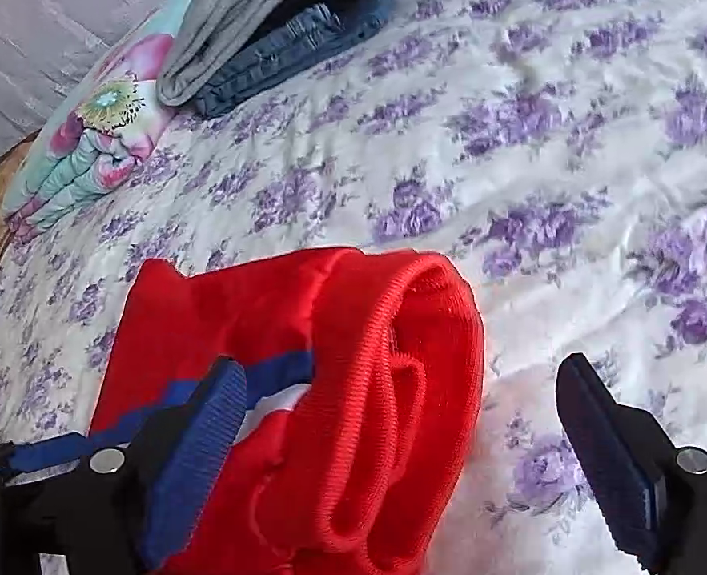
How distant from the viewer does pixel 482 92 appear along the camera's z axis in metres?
0.286

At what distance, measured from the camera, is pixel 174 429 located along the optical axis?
0.283 ft

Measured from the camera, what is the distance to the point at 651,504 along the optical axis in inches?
2.51

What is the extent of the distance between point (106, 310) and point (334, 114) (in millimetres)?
256

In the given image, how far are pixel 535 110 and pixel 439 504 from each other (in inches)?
8.35

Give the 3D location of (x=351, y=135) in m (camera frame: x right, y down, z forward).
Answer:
(-0.003, -0.106, 0.335)

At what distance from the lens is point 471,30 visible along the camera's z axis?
34.7 cm

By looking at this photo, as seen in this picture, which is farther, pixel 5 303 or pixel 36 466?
pixel 5 303

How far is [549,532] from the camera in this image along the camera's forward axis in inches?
5.01

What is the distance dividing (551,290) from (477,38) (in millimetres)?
247

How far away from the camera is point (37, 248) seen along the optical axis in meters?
0.657

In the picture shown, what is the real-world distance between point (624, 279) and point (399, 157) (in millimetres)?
162

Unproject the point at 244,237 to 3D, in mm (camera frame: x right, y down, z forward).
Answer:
(-76, -34, 340)

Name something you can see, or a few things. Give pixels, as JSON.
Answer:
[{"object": "pants", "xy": [336, 391]}]

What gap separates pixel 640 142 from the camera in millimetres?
195

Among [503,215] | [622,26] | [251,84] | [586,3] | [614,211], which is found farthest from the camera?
[251,84]

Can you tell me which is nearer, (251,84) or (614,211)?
(614,211)

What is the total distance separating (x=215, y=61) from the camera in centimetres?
50.0
